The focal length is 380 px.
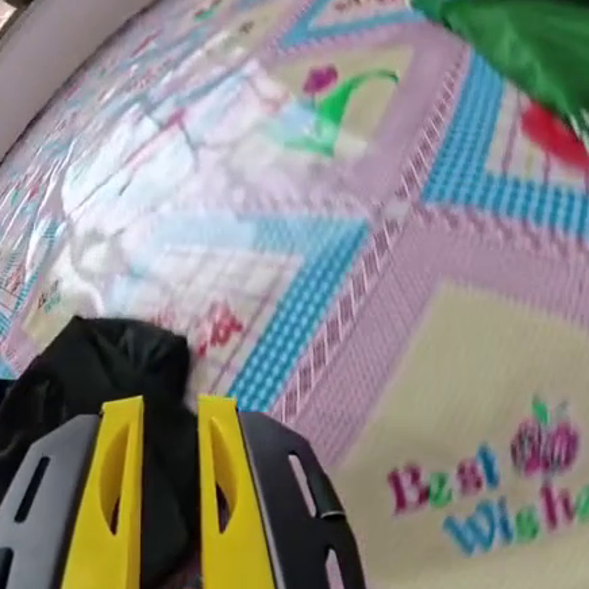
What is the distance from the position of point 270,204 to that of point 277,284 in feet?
0.417

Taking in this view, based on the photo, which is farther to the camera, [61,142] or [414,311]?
[61,142]

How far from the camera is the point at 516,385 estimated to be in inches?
10.56

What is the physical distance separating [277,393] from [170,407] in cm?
11.6

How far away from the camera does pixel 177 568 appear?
0.928 feet

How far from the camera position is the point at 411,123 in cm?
44.5

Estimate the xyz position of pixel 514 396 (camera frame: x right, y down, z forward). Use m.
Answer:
(0.170, 0.063, 0.265)

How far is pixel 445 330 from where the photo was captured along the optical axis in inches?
12.27

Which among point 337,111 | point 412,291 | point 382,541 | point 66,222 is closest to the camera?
point 382,541

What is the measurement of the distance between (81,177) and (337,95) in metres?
0.767

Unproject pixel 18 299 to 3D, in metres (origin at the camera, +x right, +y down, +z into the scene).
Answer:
(-0.691, -0.027, 0.804)

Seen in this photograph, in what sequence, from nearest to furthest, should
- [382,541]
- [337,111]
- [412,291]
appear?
[382,541] < [412,291] < [337,111]

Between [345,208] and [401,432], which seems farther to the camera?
[345,208]

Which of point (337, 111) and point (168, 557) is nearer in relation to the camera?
point (168, 557)

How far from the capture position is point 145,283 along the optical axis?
1.767 ft

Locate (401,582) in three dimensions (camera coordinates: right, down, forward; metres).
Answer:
(0.095, 0.199, 0.227)

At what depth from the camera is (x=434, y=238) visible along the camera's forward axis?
359 mm

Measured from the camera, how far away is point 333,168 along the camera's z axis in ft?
1.536

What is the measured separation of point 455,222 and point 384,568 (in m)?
0.300

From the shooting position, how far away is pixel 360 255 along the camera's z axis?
38.6 centimetres

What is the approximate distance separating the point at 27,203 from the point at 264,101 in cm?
107.9

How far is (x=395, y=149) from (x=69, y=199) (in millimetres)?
865

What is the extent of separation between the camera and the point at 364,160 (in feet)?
1.474
